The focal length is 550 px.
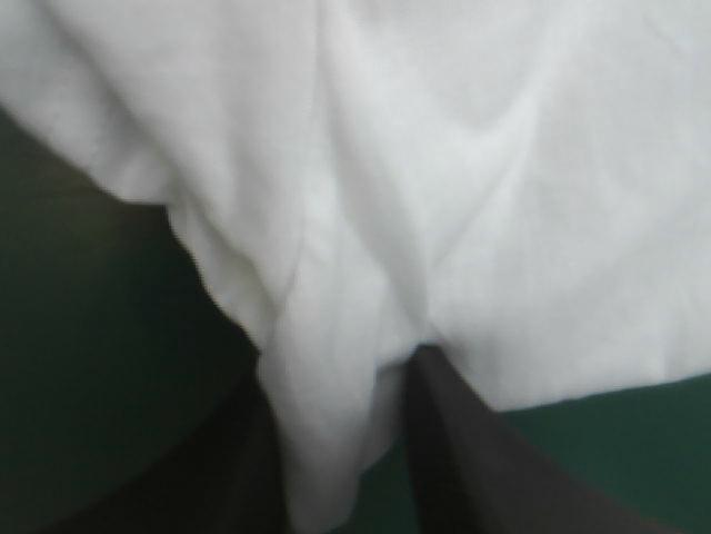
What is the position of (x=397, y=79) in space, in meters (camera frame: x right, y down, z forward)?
(0.008, -0.027, 0.092)

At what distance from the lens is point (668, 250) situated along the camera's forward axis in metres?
0.111

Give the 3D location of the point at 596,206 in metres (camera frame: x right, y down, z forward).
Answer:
(0.047, -0.006, 0.107)

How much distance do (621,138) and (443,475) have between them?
0.069m

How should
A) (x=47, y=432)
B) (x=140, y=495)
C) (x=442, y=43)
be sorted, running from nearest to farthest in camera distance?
(x=140, y=495), (x=442, y=43), (x=47, y=432)

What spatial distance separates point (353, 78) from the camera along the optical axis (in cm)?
8.9

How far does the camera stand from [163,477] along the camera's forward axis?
2.75 inches

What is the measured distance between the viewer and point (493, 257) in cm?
10.5

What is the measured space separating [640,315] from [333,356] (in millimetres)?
65

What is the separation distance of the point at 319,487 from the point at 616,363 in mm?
65

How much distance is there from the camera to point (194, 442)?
79 millimetres

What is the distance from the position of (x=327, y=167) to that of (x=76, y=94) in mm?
42

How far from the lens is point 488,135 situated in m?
0.099

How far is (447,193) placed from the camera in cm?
9.8

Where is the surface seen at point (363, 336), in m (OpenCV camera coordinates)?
(0.002, 0.017, 0.097)

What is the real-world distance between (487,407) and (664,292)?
50mm

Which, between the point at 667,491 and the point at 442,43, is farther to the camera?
the point at 667,491

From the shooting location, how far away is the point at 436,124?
0.311 ft

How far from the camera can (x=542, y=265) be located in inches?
4.21

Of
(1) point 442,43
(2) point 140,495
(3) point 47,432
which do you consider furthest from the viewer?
(3) point 47,432

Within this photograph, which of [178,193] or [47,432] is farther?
[47,432]

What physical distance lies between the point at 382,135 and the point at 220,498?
59 millimetres
